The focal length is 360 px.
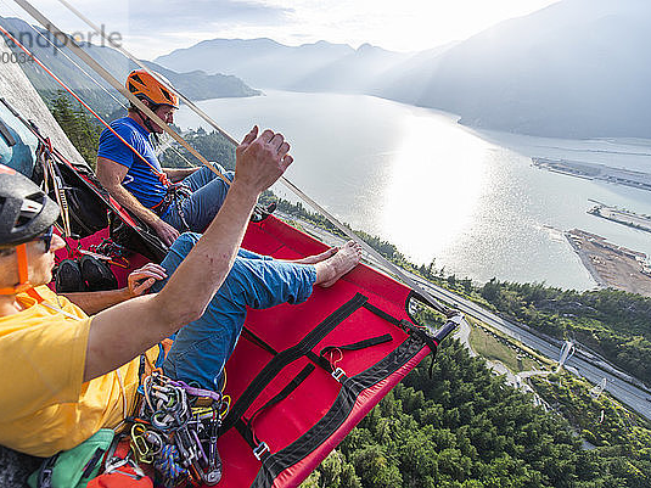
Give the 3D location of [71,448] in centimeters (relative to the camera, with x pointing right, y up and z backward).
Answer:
(-83, -66, -114)

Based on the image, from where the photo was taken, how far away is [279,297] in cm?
201

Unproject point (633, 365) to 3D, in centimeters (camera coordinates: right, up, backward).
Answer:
(2359, -934, -2877)

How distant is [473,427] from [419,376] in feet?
13.7

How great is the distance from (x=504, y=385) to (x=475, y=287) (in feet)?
44.8

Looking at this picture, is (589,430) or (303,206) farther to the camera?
(303,206)

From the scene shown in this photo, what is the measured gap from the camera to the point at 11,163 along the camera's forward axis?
197 cm

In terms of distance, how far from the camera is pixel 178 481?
1.49m

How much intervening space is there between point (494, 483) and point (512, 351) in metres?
13.1

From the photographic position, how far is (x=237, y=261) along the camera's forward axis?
192cm

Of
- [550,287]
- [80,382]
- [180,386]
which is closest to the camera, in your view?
[80,382]

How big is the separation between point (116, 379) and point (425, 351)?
165cm

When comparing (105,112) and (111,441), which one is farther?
(105,112)

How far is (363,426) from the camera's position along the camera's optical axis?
1986 centimetres

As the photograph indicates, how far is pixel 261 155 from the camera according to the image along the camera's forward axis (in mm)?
1039

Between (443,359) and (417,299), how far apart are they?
933 inches

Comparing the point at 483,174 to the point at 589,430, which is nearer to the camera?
the point at 589,430

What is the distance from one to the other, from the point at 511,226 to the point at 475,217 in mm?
4569

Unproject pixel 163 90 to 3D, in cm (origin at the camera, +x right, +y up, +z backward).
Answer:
(-140, 132, -305)

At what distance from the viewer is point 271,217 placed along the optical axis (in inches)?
127

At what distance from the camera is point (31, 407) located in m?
0.86

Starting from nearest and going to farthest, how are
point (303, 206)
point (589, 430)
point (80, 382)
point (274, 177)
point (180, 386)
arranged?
point (80, 382) → point (274, 177) → point (180, 386) → point (589, 430) → point (303, 206)

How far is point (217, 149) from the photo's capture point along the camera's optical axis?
5225 centimetres
